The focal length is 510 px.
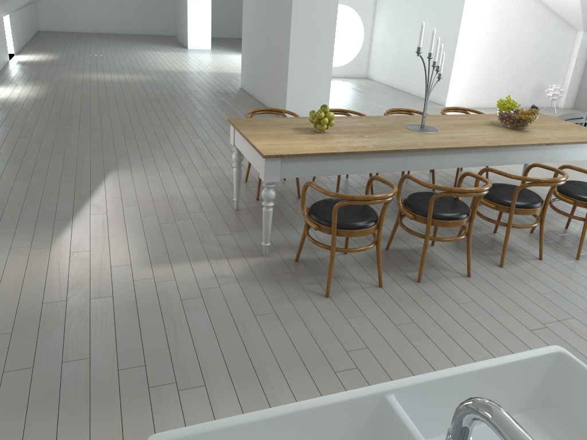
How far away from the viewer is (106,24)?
1802 cm

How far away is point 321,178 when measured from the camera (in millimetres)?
5376

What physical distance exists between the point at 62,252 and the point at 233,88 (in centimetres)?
680

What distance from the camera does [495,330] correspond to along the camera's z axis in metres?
3.06

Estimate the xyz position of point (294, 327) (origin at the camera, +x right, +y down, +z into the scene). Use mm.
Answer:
(8, 716, 2949)

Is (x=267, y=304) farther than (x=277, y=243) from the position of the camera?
No

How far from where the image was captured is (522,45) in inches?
373

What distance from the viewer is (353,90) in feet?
34.7

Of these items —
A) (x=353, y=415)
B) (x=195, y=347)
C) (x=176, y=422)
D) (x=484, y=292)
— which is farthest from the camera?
(x=484, y=292)

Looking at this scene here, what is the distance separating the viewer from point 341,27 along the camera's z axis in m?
18.8

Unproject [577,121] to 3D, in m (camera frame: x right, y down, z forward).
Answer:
(5.61, -1.65, 10.04)

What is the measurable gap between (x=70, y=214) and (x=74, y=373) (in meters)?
1.97

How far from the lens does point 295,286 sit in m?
3.37

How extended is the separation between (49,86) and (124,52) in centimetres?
510

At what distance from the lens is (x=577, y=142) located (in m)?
4.28

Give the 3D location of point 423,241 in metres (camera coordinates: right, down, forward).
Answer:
(1.06, 0.30, 4.13)

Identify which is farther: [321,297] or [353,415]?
[321,297]

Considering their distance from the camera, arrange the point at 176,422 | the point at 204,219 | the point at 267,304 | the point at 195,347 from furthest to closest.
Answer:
the point at 204,219
the point at 267,304
the point at 195,347
the point at 176,422

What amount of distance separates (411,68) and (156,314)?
8954 mm

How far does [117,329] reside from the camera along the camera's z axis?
2826 millimetres

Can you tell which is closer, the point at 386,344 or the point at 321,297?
the point at 386,344

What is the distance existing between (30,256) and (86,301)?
29.3 inches

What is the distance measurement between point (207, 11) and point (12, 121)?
9.80m
